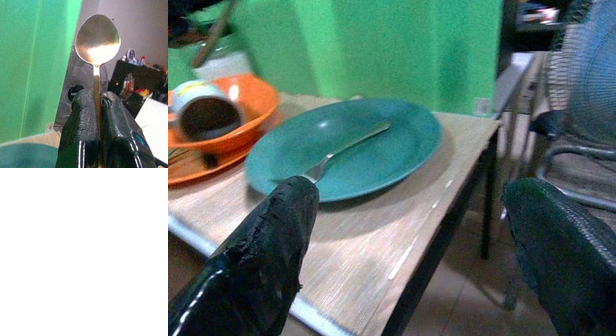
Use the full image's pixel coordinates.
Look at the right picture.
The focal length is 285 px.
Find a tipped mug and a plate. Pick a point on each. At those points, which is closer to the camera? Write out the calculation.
Tipped mug: at (201, 111), depth ≈ 39.4 cm
Plate: at (377, 150), depth ≈ 34.5 cm
Comparison: 34.5 < 39.4
Answer: plate
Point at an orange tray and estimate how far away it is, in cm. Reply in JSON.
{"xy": [258, 99], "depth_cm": 45.5}
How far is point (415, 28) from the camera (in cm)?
38.8
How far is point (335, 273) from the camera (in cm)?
22.6
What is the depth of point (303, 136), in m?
0.38
